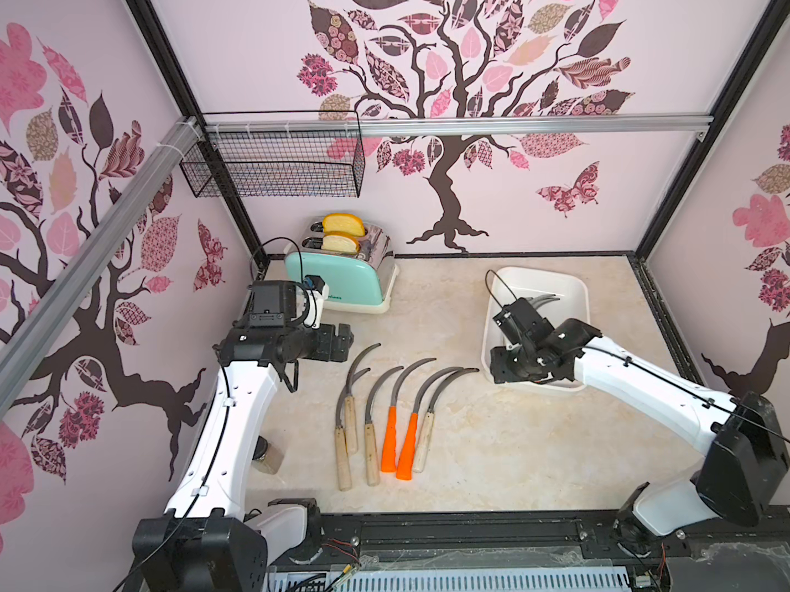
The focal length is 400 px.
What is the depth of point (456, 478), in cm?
83.4
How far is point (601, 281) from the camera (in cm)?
118.1
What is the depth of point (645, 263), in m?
1.278
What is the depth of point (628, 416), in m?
0.908
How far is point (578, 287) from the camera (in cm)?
107.0
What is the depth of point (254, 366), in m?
0.503
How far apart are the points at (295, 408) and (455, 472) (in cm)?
39.1
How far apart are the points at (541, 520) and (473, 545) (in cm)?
14.5
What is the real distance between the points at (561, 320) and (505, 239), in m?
0.318
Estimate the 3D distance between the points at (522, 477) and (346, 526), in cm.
36.4
